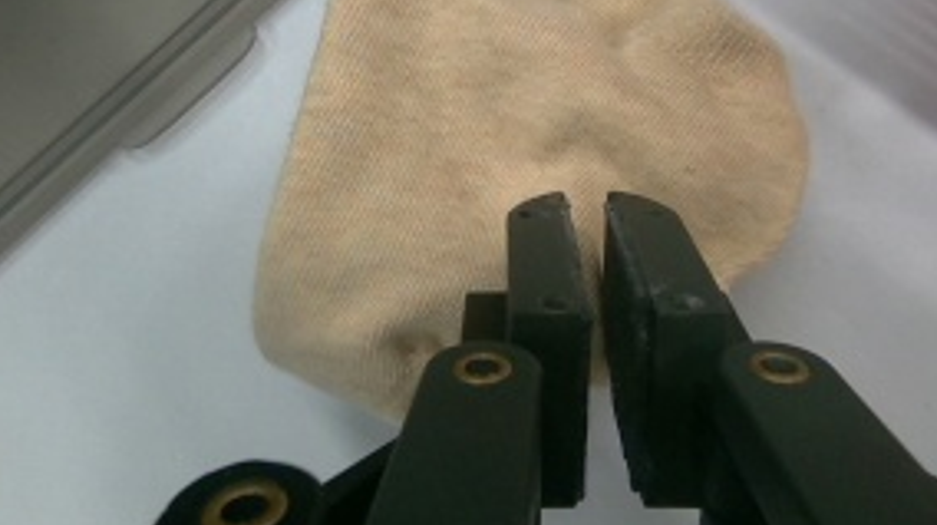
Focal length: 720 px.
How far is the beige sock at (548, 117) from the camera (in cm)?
12.7
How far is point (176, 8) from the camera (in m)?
0.19
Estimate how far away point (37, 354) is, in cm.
16.0
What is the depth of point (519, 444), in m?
0.06
